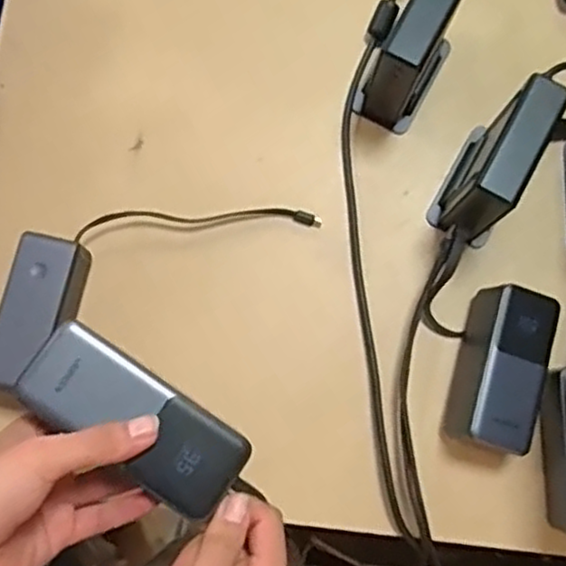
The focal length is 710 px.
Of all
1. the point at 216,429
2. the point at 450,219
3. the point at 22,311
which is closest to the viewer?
the point at 216,429

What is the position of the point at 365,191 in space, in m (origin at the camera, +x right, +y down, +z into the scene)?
(0.075, -0.083, 0.635)

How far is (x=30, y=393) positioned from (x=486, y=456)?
38.5 centimetres

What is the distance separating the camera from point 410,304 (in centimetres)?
62.7

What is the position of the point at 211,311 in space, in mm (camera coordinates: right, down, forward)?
(-65, 26, 643)

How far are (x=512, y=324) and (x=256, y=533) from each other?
0.287 metres

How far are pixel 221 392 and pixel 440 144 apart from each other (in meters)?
0.305

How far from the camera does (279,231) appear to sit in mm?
630

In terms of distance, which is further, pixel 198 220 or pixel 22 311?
pixel 198 220

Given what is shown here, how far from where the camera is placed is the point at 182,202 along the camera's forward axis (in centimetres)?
62.5

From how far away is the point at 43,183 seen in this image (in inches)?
24.62

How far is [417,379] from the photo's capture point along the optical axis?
61.8cm

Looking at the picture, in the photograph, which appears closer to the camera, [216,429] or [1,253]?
[216,429]

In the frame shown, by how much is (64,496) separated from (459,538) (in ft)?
1.098

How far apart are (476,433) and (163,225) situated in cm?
31.2

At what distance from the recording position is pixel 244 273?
2.089 ft

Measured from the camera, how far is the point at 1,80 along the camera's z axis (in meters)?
0.646

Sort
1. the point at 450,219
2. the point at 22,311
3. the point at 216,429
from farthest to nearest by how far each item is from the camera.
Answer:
the point at 450,219 → the point at 22,311 → the point at 216,429

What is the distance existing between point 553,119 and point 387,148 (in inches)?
6.25

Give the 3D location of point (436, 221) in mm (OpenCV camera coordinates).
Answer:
(138, -56, 638)

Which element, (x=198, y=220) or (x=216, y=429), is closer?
(x=216, y=429)

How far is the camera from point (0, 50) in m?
0.648

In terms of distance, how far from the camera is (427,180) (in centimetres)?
64.3
